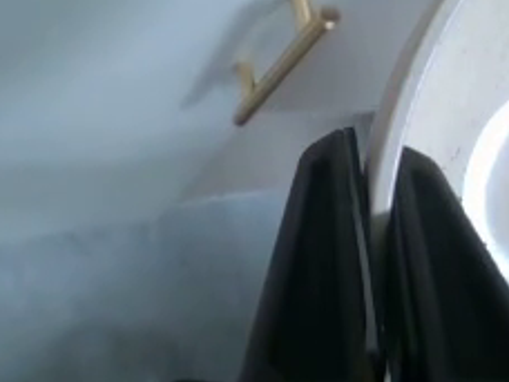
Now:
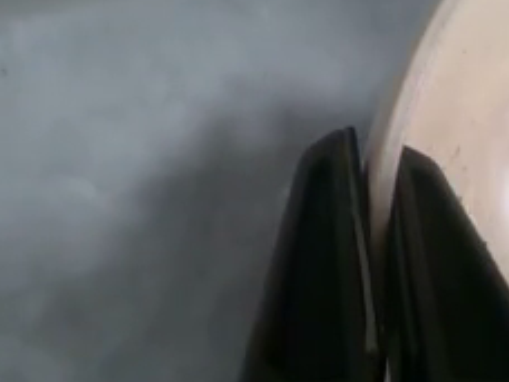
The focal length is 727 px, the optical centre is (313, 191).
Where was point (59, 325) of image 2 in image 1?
out of view
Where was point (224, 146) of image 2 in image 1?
[66, 352]
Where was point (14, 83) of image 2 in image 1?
out of view
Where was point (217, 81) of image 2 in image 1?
[66, 303]
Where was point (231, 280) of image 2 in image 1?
out of view
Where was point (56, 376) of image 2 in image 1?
out of view
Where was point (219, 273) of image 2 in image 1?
out of view
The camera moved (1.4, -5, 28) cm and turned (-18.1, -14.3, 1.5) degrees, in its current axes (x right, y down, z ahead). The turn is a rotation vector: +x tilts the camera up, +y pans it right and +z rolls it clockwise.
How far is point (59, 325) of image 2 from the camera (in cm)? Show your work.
Match in image 1: out of view, so can't triangulate
Depth ≈ 68.3 cm
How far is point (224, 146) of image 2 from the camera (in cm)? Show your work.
Match in image 1: (66, 352)
Lens distortion: small
With the camera's turn undone = (66, 352) rotated by (18.1, 14.3, -1.5) degrees = (261, 120)
Disparity in x = 261 - 224 = 37 px
Pixels from centre = 261 - 313 = -52 px
Depth = (focal length * move right - pixels from centre * move ahead) / disparity = (727 * 1.4 - (-52) * 28) / 37 = (1017.8 - (-1456)) / 37 = 2473.8 / 37 = 66.9 cm
